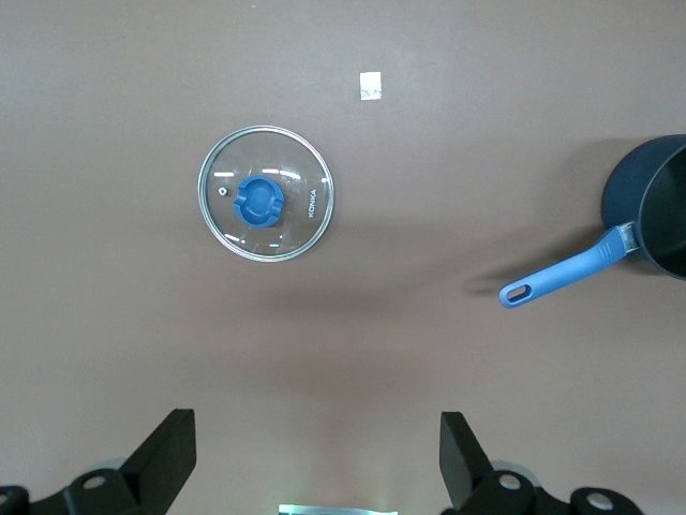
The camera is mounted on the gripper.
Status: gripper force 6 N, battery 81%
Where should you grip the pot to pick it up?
By its long handle
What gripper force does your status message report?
6 N
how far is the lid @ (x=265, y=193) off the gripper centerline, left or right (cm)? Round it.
8 cm to the left or so.
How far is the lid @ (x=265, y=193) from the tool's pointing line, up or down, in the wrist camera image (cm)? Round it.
Moving 11 cm up aligns it.
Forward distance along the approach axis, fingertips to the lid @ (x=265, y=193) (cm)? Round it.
Close to 33 cm.
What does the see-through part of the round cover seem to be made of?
It seems to be made of clear glass.
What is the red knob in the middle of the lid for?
The knob is blue, not red; it's for lifting the lid.
